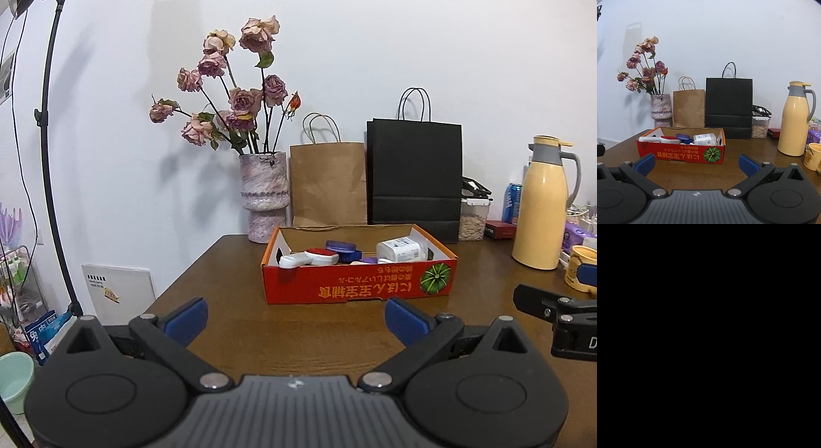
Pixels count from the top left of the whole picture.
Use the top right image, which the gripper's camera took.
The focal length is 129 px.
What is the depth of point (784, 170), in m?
0.074
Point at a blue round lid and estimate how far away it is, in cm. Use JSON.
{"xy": [682, 136], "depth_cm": 58.8}
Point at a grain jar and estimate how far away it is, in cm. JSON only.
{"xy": [760, 127], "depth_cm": 64.9}
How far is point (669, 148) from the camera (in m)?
0.430
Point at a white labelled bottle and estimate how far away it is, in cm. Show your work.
Location: (705, 139)
Edge pixels: (693, 140), (716, 139)
Apparent span = sqrt((716 - 693)^2 + (140 - 139)^2) = 23 px
Actual span: about 8.4 cm
Distance = focal length * actual span / apparent span = 129 * 8.4 / 23 = 47.1 cm
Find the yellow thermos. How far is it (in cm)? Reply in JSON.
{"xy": [796, 119], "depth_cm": 39.8}
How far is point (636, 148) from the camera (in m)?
0.543
